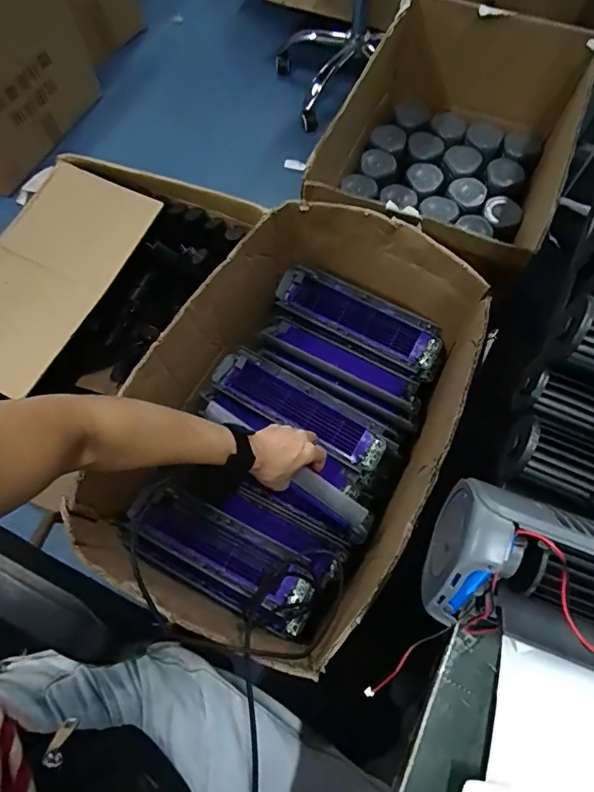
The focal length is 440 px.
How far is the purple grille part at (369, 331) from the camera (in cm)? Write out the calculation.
Opposite edges: (282, 276), (439, 357)
Real size ~ 30.4 cm
Size in the image = sqrt((439 - 282)**2 + (357 - 276)**2) = 177 px
Depth = focal length * real size / size in the image = 440 * 30.4 / 177 = 75.6 cm
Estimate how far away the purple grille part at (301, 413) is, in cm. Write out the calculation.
Opposite edges: (221, 362), (383, 455)
Real size ~ 29.6 cm
Size in the image = sqrt((383 - 221)**2 + (455 - 362)**2) = 187 px
Depth = focal length * real size / size in the image = 440 * 29.6 / 187 = 69.6 cm
